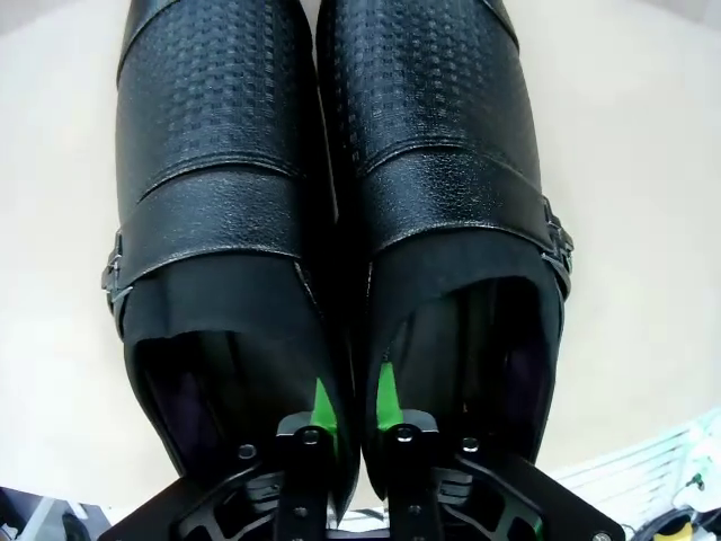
Can you tell how far the spot at pixel (463, 29) is from the camera?
[a] 6.4cm
[b] 3.4cm
[c] 12.0cm
[d] 22.6cm
=> c
Can you tell how far the spot at pixel (27, 459) is from the camera?
[a] 45.2cm
[b] 20.7cm
=> b
Can you tell how far the spot at pixel (642, 374) is from the camera?
[a] 23.0cm
[b] 14.4cm
=> a
Can you tell how far the spot at pixel (592, 211) is from the camera?
[a] 11.4cm
[b] 19.4cm
=> b
Can you tell how far the spot at pixel (631, 80) is from the camera?
[a] 31.0cm
[b] 17.5cm
[c] 9.9cm
=> b
